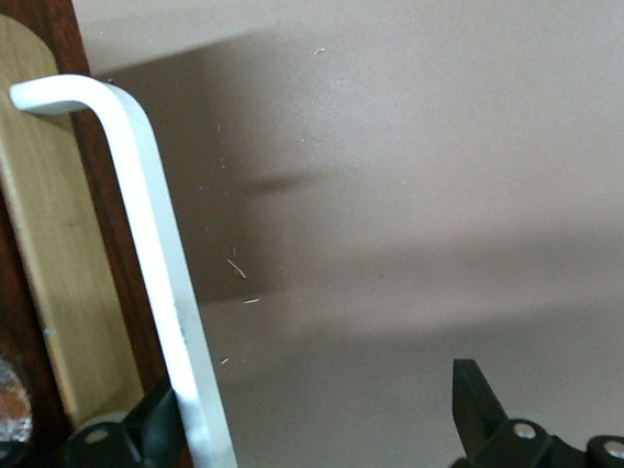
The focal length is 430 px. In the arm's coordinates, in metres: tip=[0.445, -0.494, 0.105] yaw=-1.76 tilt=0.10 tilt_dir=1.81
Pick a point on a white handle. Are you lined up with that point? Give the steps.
White handle: at (52, 95)
Going straight down, the gripper lands at: (355, 280)
Error right in the picture: about -0.073 m
Error up in the picture: about 0.102 m
Picture right, in the arm's axes = (cos(yaw), sin(yaw)) = (cos(-1.76), sin(-1.76)) = (-0.188, -0.982)
Picture up, in the arm's axes = (-sin(yaw), cos(yaw)) = (0.982, -0.188)
Move = error right * picture right + error up * picture up = -0.073 * (-0.188, -0.982) + 0.102 * (0.982, -0.188) = (0.114, 0.053) m
Goal = tip + move = (0.445, -0.494) + (0.114, 0.053) = (0.559, -0.441) m
Length of the move = sqrt(0.114^2 + 0.053^2) = 0.126 m
Lined up (within 0.02 m)? 0.126 >= 0.02, so no
